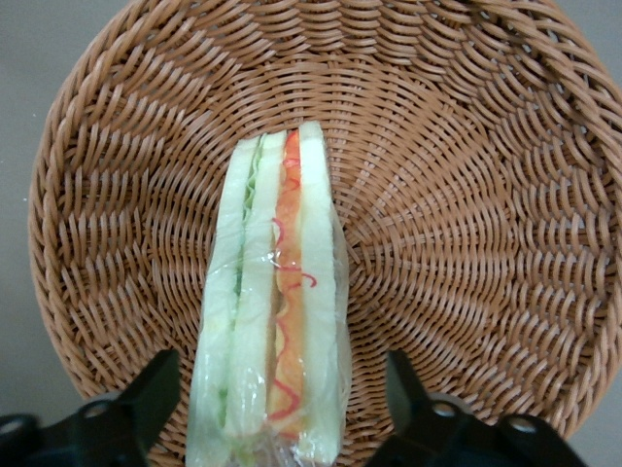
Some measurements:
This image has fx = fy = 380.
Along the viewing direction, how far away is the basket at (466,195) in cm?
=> roughly 20.5 cm
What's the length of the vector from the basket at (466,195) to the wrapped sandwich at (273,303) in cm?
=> roughly 12.8 cm
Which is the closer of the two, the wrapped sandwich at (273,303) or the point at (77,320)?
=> the wrapped sandwich at (273,303)
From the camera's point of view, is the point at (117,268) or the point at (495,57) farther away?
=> the point at (117,268)
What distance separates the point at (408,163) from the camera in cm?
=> roughly 20.7 cm
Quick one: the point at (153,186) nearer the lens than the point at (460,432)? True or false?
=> false
